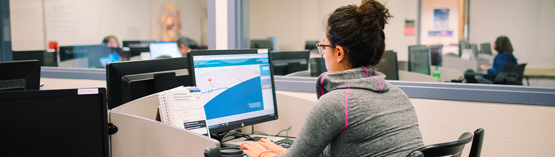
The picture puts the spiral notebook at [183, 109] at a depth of 1.97 m.
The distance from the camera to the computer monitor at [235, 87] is 2.37 m.
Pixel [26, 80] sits 2.22 m from the camera.
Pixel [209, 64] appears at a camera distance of 2.28 m.
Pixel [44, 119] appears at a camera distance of 1.69 m.
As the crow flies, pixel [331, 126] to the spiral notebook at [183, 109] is 0.64 m.
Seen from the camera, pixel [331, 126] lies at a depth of 1.72 m.
